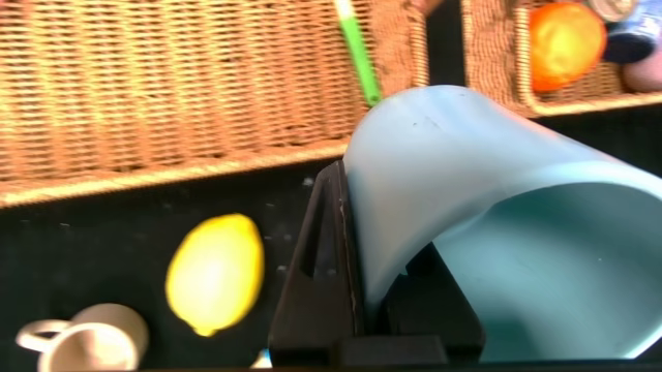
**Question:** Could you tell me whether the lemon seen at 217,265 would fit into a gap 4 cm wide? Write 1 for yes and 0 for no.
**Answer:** 0

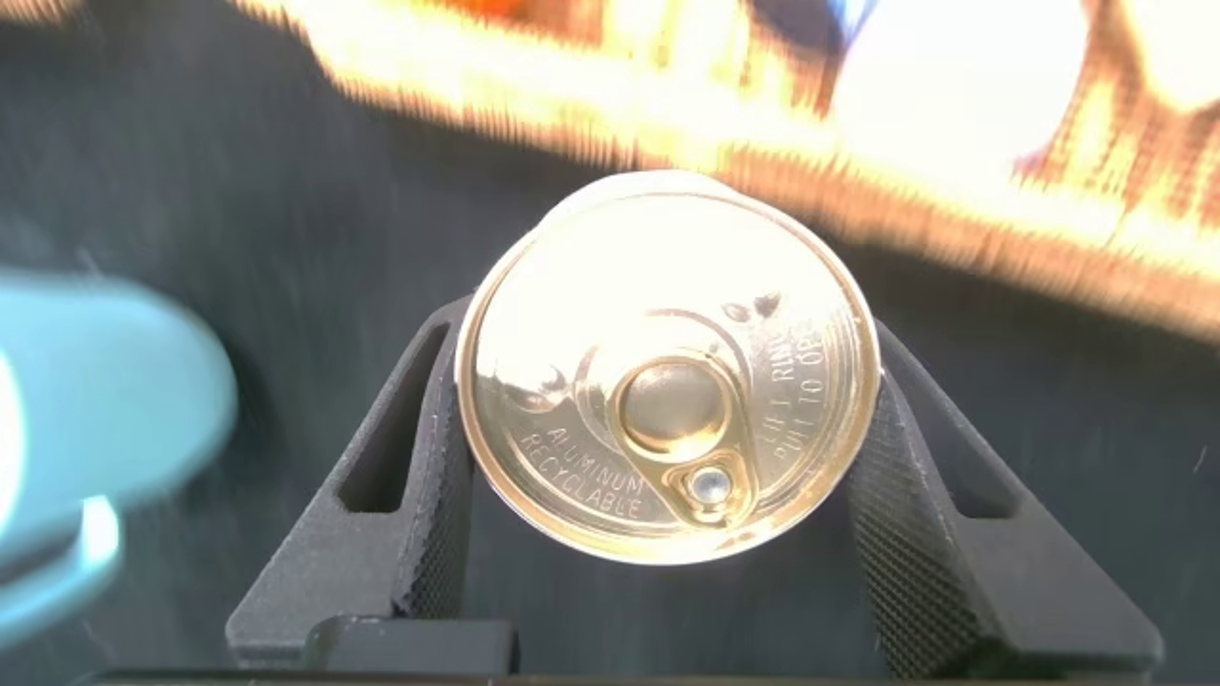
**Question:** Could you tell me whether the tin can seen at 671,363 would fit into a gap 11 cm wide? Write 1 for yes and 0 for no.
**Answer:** 1

